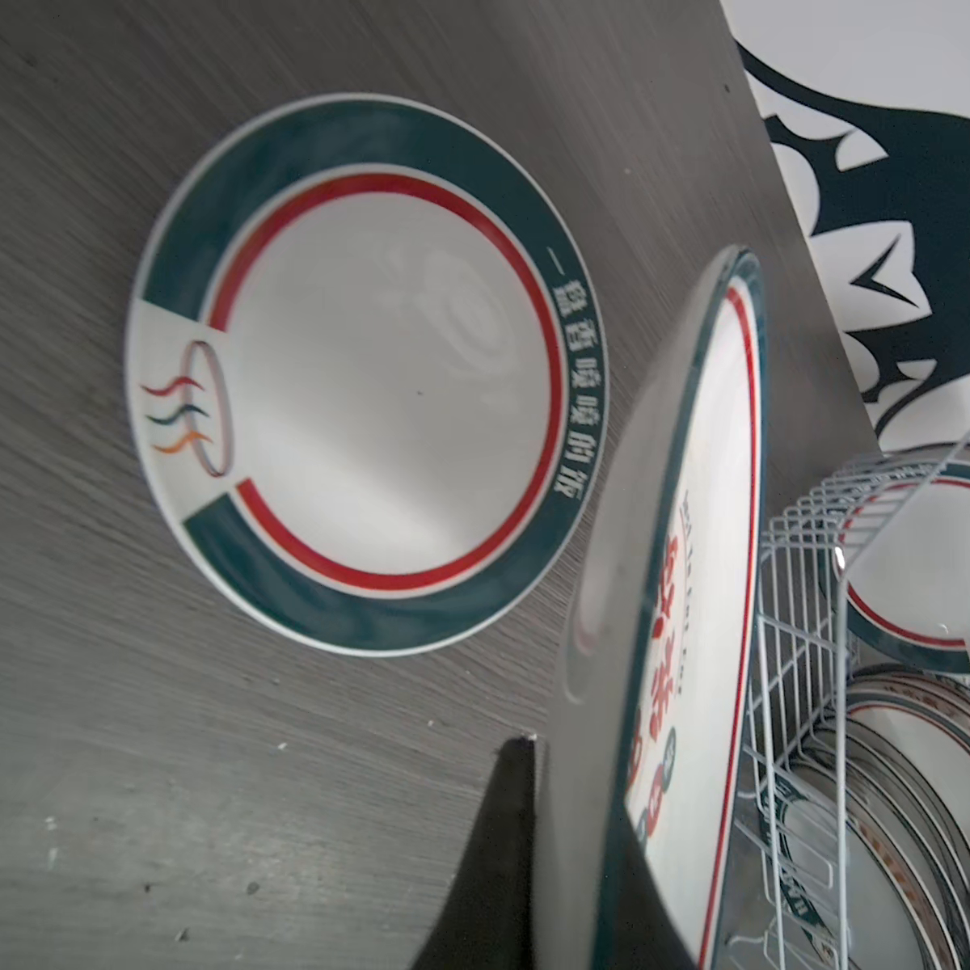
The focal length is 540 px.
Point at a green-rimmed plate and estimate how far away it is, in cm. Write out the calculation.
Position in the image: (366, 377)
Edge pixels: (124, 383), (606, 368)
Apparent size = √((606 − 124)² + (383 − 368)²) = 482 px
Physical size ≈ 19.6 cm
Depth = focal length × physical size ÷ apparent size = 540 × 19.6 ÷ 482 = 22.0 cm
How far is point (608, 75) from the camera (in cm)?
30.9
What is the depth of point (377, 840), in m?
0.247
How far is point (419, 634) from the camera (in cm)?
22.0
